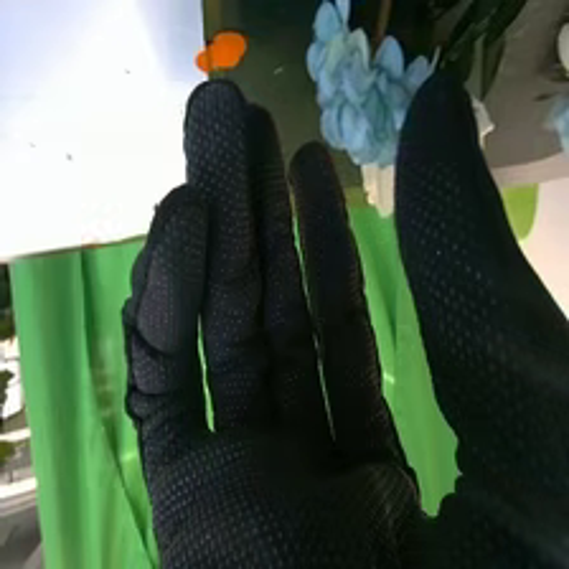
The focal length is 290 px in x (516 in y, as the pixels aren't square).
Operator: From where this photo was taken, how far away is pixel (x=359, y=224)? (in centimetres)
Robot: Looks like 136.8cm.
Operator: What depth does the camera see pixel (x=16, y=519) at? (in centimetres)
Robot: The depth is 277.0cm.
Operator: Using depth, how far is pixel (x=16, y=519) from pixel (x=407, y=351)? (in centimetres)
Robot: I get 366.2cm.
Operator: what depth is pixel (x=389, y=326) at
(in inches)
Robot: Close to 55.2in.
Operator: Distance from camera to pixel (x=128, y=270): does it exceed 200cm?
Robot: Nope
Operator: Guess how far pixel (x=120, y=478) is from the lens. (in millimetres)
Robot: Around 1179mm.
